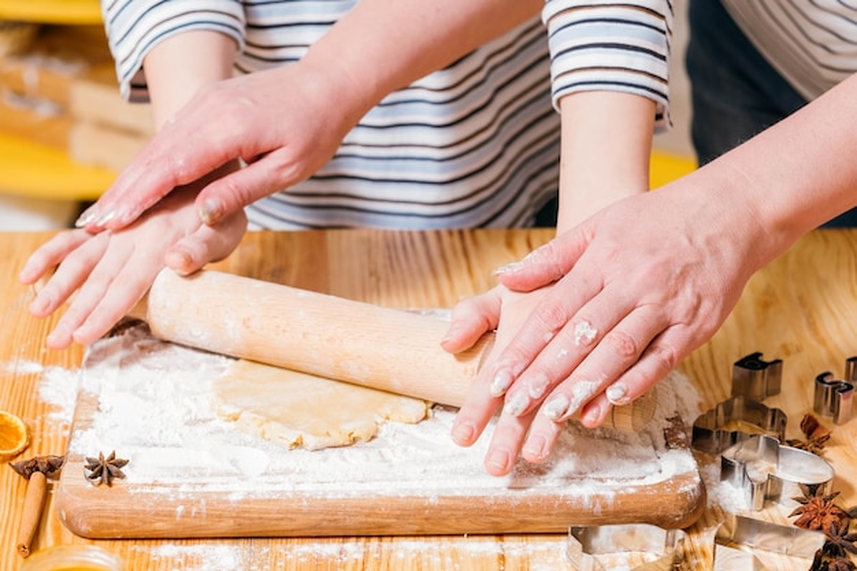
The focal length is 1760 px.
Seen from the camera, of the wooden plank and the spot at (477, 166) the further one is the spot at (477, 166).
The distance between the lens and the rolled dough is 1.097 m.
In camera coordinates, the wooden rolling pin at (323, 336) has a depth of 1.115 m.
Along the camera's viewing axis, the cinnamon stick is 1.042 m out.
